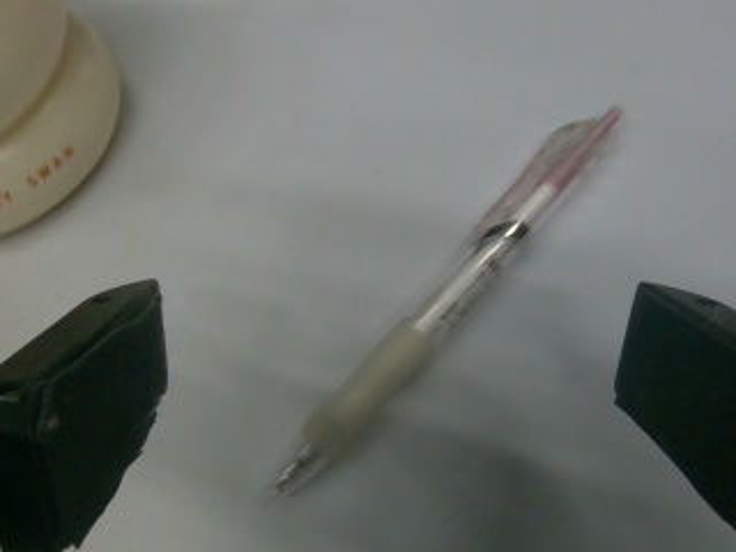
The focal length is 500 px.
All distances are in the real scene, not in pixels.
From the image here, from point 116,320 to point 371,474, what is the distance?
8.0 centimetres

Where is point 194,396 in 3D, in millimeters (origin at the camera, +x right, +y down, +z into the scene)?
(-49, 34, 139)

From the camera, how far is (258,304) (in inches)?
5.87

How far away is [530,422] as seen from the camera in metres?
0.129

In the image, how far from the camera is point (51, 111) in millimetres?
147

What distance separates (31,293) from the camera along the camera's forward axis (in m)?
0.158

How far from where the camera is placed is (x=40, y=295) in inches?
6.18

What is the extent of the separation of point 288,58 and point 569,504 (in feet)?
0.574

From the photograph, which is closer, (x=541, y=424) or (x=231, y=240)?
(x=541, y=424)

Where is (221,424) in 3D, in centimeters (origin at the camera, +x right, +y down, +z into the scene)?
(-4.0, 4.1, 13.5)

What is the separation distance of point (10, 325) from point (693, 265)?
206 mm

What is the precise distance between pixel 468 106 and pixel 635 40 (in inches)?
2.55

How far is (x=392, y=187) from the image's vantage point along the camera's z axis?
163mm

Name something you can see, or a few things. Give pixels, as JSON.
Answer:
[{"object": "clear pen", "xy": [440, 304]}]

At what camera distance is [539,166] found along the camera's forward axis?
15.3cm

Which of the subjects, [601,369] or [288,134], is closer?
[601,369]

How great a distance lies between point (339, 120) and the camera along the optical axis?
0.580 ft

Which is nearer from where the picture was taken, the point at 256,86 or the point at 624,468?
the point at 624,468
